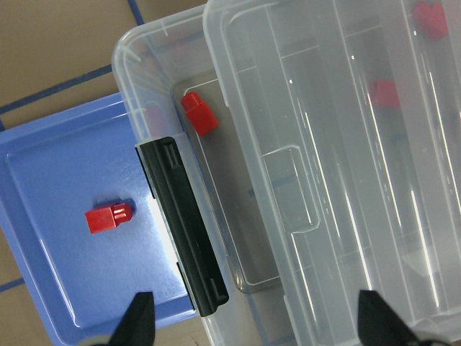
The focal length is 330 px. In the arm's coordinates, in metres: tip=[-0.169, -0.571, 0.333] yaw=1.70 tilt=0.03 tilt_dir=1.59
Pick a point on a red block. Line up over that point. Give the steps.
Red block: at (199, 113)
Where the gripper would land: (233, 189)
Offset right in the image ≈ -0.045 m
Offset up in the image ≈ 0.108 m
Image right, in the arm's axes = (cos(yaw), sin(yaw)) = (cos(1.70), sin(1.70)) = (-0.129, 0.992)
Image up, in the arm's axes = (-sin(yaw), cos(yaw)) = (-0.992, -0.129)
Move = offset right × image right + offset up × image up = -0.045 × (-0.129, 0.992) + 0.108 × (-0.992, -0.129) = (-0.101, -0.059) m
New position = tip + move = (-0.169, -0.571) + (-0.101, -0.059) = (-0.270, -0.630) m
Distance to move = √((-0.101)² + (-0.059)²) = 0.117 m
Lined up already (within 0.02 m)? 0.117 ≥ 0.02, so no
